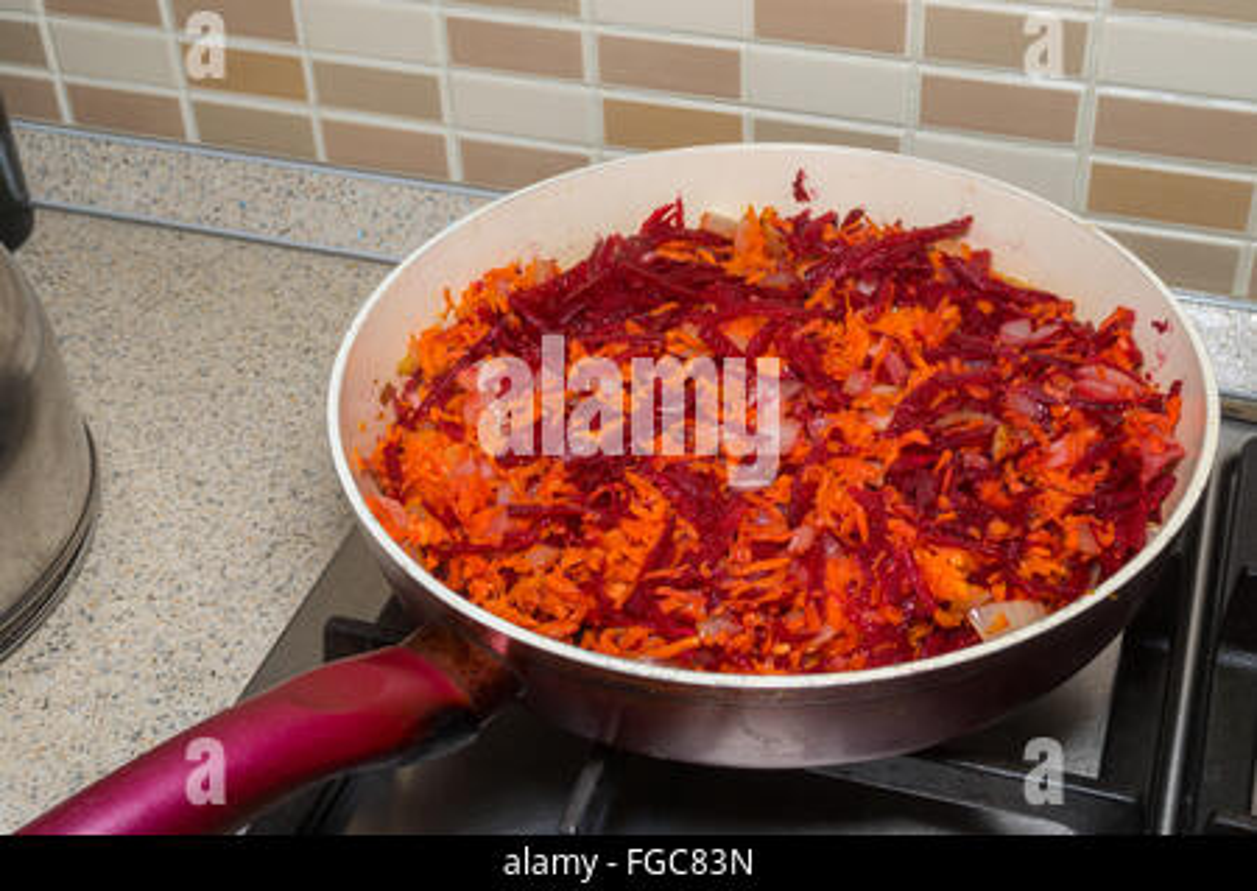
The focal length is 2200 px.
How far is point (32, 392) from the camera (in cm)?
76.7
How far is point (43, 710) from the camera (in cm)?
77.0
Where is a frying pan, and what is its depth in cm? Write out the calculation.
Location: (646, 691)
Opposite edges: (34, 825), (1166, 297)
Apparent span = sqrt((1166 - 34)^2 + (825 - 297)^2) = 1249 px
Physical span ≈ 35.9 cm
Distance = focal length * physical span / apparent span = 2200 * 35.9 / 1249 = 63.2 cm
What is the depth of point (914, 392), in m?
0.722
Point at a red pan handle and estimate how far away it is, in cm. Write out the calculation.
Location: (289, 741)
Opposite edges: (20, 830), (501, 663)
Apparent span = sqrt((501 - 20)^2 + (830 - 663)^2) = 509 px
Physical span ≈ 14.0 cm
Distance = focal length * physical span / apparent span = 2200 * 14.0 / 509 = 60.5 cm
